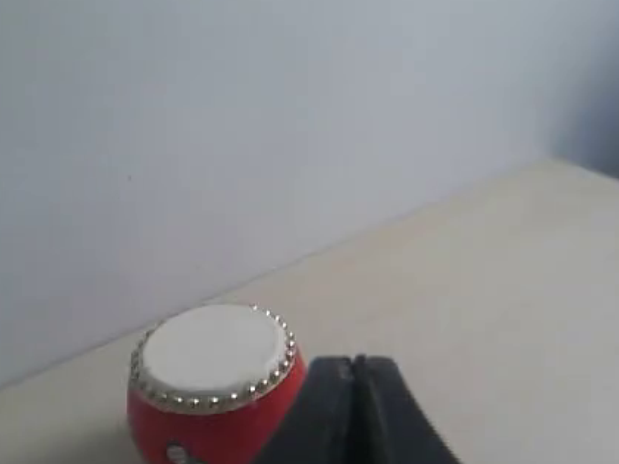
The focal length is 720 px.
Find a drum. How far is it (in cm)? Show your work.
Location: (212, 394)
Endpoints: (146, 462), (269, 311)
Apparent span = √((269 − 146)² + (462 − 311)²) = 195 px
Real span ≈ 14.0 cm
Depth = focal length × real span / apparent span = 720 × 14.0 / 195 = 51.7 cm
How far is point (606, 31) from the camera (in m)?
1.07
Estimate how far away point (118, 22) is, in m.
0.61
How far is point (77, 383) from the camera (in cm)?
67.7
